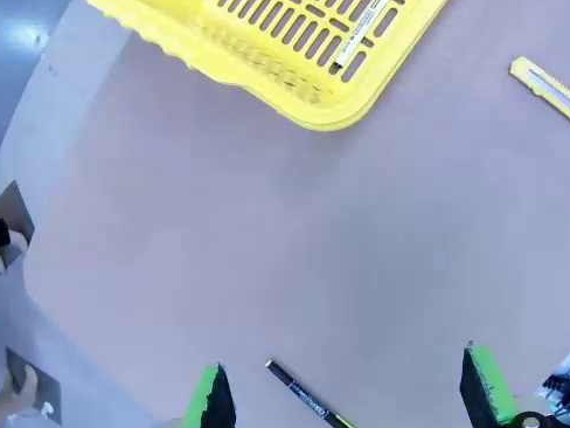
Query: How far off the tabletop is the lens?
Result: 0.399m
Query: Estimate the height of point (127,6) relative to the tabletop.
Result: 0.189m
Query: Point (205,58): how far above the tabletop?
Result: 0.190m
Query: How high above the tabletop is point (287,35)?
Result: 0.000m
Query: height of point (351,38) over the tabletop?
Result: 0.017m
